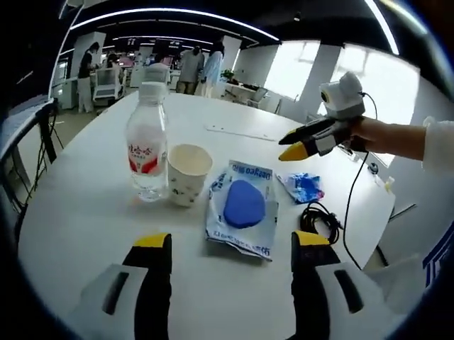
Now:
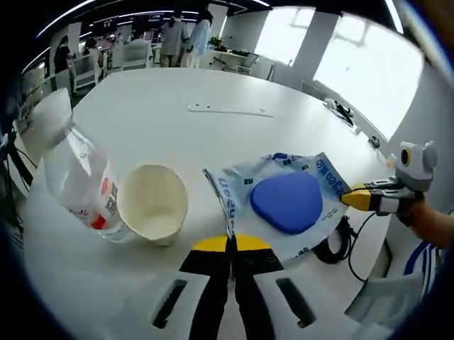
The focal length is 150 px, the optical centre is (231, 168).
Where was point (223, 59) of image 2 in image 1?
[234, 92]
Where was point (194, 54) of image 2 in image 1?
[208, 85]
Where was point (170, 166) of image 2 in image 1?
hidden
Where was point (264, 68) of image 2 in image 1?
[273, 103]
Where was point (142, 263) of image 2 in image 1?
[163, 218]
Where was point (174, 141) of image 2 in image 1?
hidden
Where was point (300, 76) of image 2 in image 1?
[305, 110]
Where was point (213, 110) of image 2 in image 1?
[225, 131]
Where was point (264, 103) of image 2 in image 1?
[267, 130]
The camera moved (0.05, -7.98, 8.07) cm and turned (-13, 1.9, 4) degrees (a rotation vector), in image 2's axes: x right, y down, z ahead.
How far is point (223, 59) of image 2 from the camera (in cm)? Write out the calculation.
Match in image 1: (234, 92)
Lens distortion: too large to triangulate
Depth by eye: about 284.8 cm
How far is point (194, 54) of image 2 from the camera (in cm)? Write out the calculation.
Match in image 1: (208, 85)
Lens distortion: too large to triangulate
Depth by eye: about 170.4 cm
